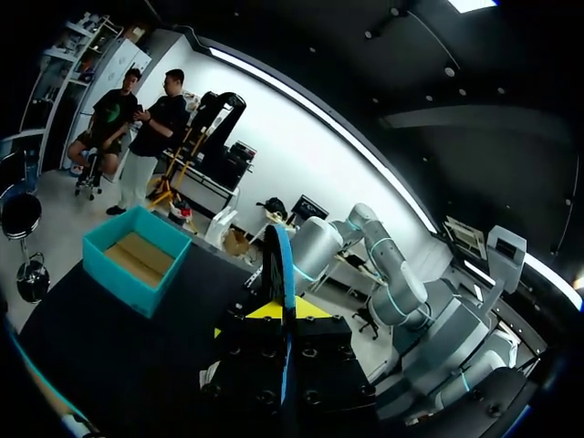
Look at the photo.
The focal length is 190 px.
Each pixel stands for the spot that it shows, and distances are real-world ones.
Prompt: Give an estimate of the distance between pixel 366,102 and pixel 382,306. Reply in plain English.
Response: A straight line from pixel 366,102 to pixel 382,306 would be 3.20 m long.

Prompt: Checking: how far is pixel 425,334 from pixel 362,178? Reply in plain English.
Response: Pixel 362,178 lies at a distance from pixel 425,334 of about 3.23 m.

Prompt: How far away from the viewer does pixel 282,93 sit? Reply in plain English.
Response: The camera depth at pixel 282,93 is 2.66 m.

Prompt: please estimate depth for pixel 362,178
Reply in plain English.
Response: Looking through the camera, pixel 362,178 is about 3.34 m away.

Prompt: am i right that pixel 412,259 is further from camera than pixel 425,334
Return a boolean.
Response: True

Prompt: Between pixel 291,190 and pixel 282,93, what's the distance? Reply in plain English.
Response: Measured point to point, pixel 291,190 and pixel 282,93 are 1.69 m apart.

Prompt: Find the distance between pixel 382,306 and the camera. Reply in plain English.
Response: Pixel 382,306 sits 0.50 m from the camera.

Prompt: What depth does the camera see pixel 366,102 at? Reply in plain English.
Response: As far as I can tell, pixel 366,102 is 2.56 m from the camera.

